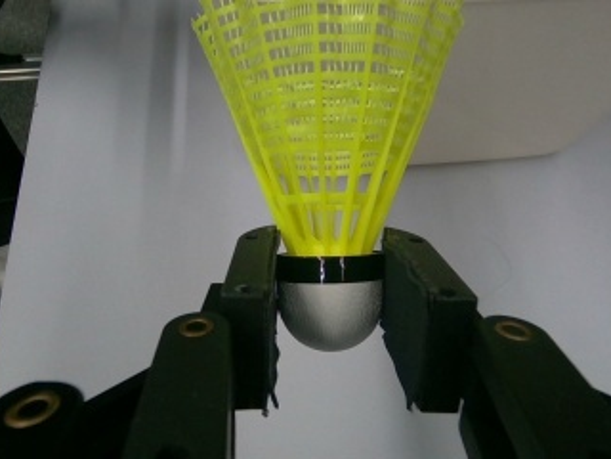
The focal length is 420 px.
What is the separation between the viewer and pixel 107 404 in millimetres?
61

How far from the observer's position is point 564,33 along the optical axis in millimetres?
187

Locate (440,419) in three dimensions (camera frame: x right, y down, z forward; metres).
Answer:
(0.077, 0.109, 0.240)

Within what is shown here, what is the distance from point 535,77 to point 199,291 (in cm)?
22.4

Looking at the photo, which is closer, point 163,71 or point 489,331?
point 489,331

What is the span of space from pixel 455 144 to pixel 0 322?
311 millimetres

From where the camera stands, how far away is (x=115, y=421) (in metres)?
0.06

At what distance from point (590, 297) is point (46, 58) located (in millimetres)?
444

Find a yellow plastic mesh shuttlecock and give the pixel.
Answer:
[327, 125]

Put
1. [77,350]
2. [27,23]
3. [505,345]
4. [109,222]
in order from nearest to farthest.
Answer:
[505,345] < [77,350] < [109,222] < [27,23]

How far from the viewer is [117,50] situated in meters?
0.34

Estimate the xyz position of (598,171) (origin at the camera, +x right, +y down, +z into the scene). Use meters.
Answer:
(0.216, -0.043, 0.313)

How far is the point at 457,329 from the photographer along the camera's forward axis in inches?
2.80

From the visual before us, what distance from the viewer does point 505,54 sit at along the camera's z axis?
0.20m

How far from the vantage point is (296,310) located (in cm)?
8.5

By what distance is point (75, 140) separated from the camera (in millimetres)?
304

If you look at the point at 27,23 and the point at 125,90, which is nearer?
the point at 125,90

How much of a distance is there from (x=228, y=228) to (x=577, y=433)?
0.816ft
